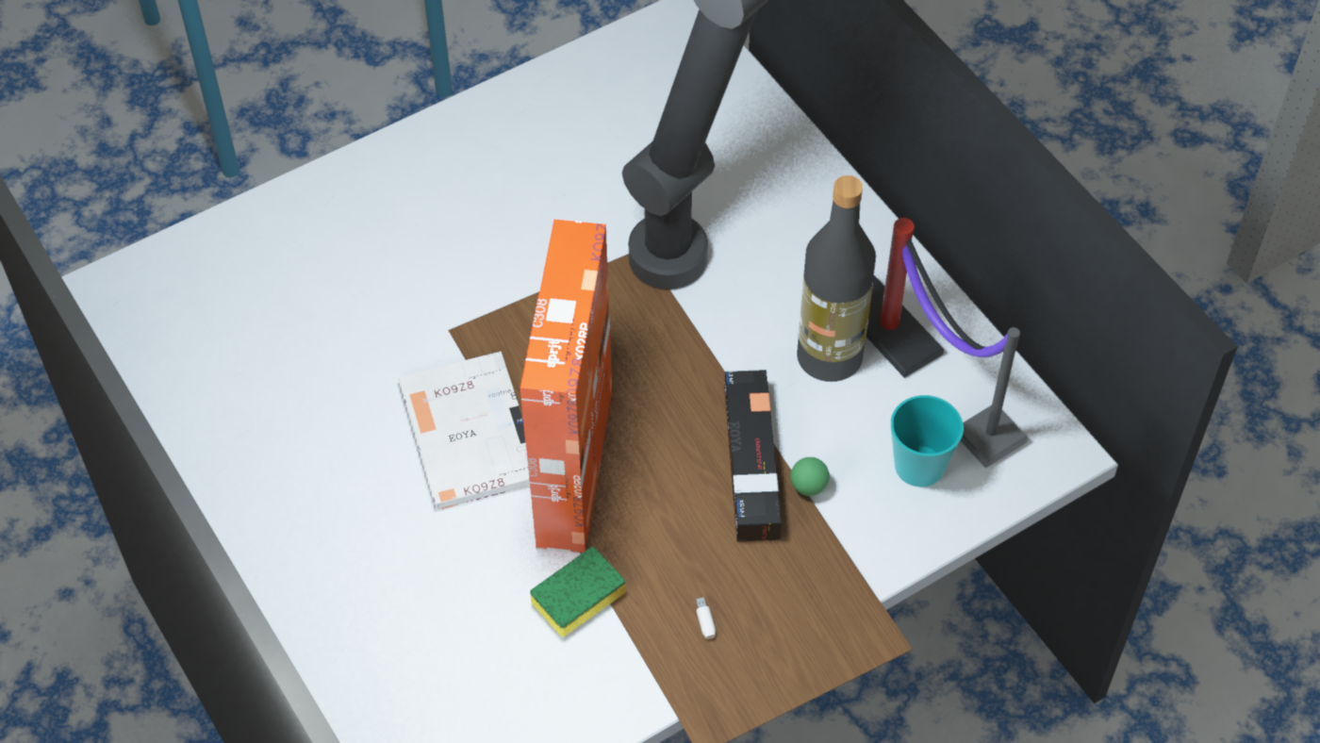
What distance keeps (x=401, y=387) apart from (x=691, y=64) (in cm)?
51.7

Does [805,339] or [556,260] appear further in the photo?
[805,339]

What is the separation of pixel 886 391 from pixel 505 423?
43.1cm

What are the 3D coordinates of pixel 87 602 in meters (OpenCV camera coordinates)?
(-0.815, 0.329, 3.084)

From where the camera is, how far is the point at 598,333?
2.22m

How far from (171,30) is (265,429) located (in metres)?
1.50

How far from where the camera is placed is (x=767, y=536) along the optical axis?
2327 millimetres

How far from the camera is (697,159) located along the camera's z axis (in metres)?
2.37

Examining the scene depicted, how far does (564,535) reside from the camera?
229.9 centimetres

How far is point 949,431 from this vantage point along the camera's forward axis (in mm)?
2355

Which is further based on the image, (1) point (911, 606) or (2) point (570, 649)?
(1) point (911, 606)

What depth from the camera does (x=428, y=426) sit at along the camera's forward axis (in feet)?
7.87

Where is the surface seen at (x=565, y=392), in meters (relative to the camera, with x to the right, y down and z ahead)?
(-0.091, 0.020, 2.075)

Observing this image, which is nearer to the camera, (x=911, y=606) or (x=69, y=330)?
(x=69, y=330)

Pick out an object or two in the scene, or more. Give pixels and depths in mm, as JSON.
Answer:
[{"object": "book", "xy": [468, 430], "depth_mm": 2397}, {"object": "ball", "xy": [810, 476], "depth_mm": 2335}]

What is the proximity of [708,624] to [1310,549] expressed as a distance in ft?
4.07

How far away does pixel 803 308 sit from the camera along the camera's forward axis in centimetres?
238.1

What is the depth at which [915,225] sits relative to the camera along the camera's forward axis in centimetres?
280.0
